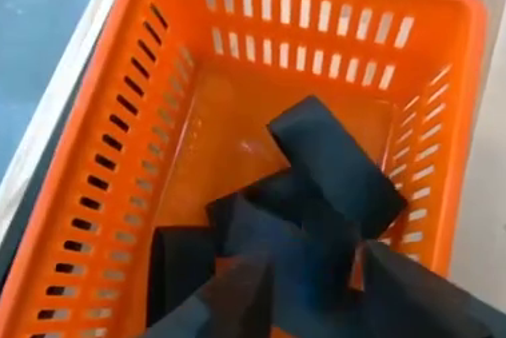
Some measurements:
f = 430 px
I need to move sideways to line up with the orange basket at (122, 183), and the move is 6.5 cm to the left.
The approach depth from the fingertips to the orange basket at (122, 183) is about 4.1 cm.
